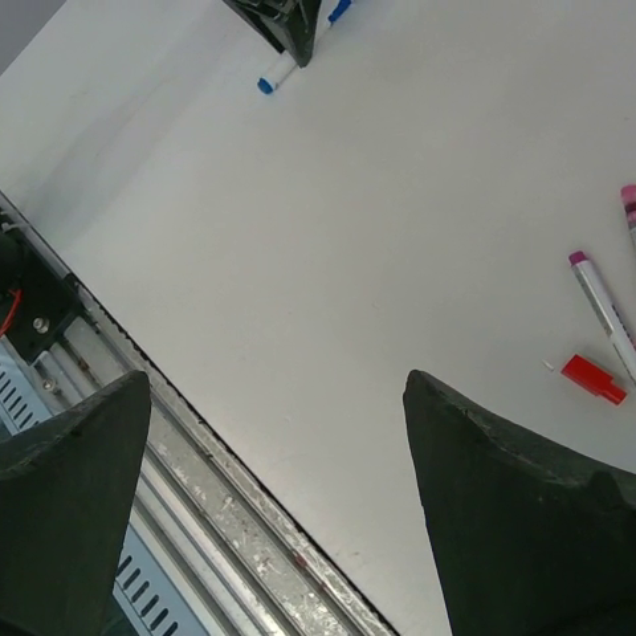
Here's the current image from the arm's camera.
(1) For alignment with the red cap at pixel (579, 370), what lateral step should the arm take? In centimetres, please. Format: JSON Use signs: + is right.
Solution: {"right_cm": 17.3}
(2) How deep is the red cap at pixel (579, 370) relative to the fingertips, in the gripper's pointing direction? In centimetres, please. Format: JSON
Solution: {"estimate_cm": 8.0}
